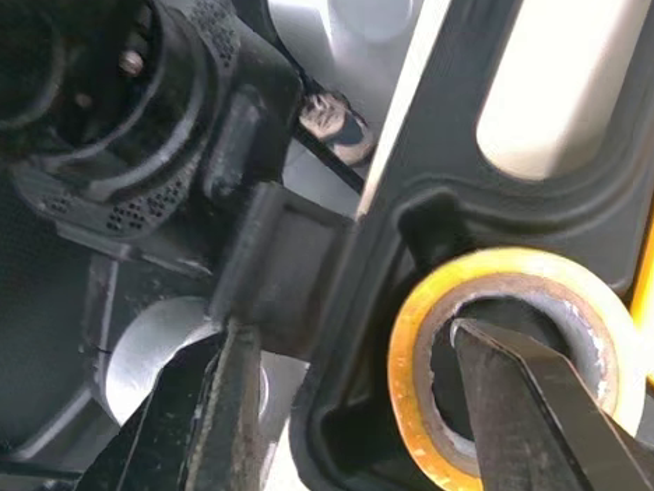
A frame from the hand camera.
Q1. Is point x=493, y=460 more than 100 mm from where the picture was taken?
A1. no

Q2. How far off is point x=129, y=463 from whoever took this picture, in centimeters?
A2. I'd estimate 6.1 cm.

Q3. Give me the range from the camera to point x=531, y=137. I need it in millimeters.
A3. About 142 mm from the camera.

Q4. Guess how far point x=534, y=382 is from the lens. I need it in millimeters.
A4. Approximately 72 mm.

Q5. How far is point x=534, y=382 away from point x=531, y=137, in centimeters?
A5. I get 8.7 cm.

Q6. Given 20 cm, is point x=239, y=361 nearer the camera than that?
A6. yes

